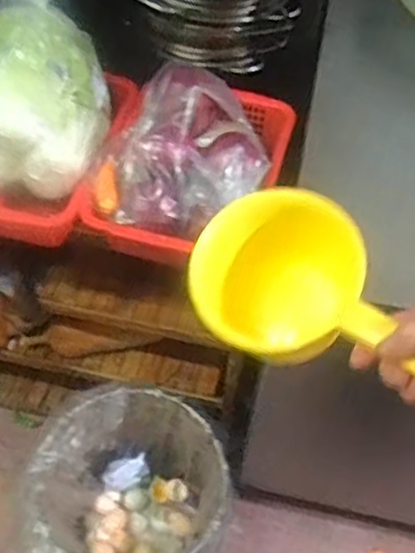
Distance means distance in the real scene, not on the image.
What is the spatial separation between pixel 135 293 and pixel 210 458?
30.1 centimetres

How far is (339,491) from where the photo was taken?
1.22m

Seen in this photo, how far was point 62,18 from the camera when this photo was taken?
82.0 centimetres

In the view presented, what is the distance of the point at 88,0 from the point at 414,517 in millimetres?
1046

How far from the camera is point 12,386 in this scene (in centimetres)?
145.7

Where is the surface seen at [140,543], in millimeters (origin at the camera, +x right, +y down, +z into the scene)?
(-113, 448, 1216)

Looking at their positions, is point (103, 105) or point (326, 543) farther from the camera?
point (326, 543)

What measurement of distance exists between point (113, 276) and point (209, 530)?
1.411ft

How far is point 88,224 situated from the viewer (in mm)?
842

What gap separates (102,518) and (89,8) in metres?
0.86

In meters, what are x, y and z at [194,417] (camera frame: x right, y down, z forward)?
(-0.022, 0.227, 1.155)

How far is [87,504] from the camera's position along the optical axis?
120.6 centimetres

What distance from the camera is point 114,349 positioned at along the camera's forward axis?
124.8cm

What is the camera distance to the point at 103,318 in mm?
1121

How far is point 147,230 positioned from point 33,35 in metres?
0.26

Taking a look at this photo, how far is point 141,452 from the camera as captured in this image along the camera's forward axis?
4.238 ft

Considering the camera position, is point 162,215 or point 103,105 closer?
point 162,215

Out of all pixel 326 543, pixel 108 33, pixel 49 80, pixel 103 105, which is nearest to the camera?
pixel 49 80

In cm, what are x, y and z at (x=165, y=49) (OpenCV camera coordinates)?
(-6.9, -36.8, 109.2)

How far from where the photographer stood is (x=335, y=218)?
2.105 ft

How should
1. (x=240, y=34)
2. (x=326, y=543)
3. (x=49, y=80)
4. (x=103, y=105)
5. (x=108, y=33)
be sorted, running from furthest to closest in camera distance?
(x=326, y=543), (x=108, y=33), (x=240, y=34), (x=103, y=105), (x=49, y=80)

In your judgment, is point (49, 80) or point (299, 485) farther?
point (299, 485)

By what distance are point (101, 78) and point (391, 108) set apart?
0.48 m
